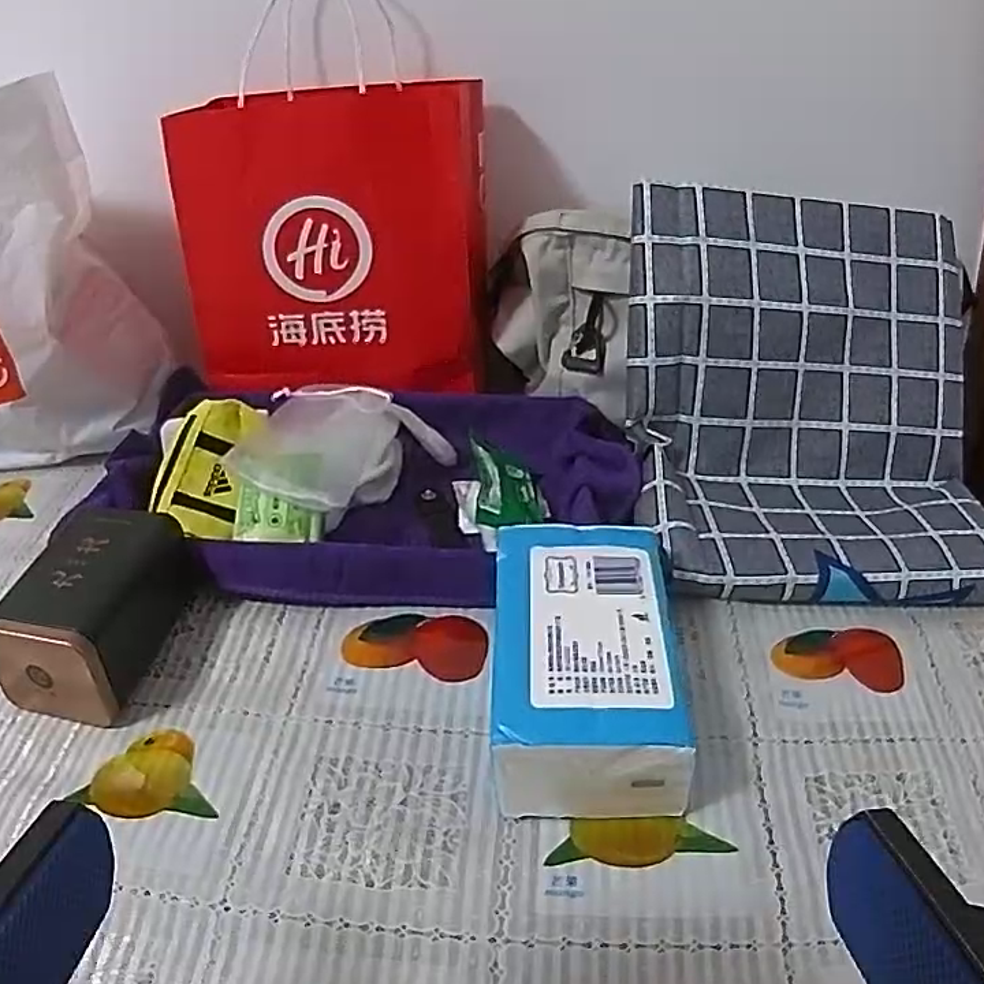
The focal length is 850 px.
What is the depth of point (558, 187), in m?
0.674
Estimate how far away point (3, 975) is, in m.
0.073
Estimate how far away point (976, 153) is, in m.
0.606
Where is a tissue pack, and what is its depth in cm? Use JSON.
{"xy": [591, 663], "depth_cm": 38.4}
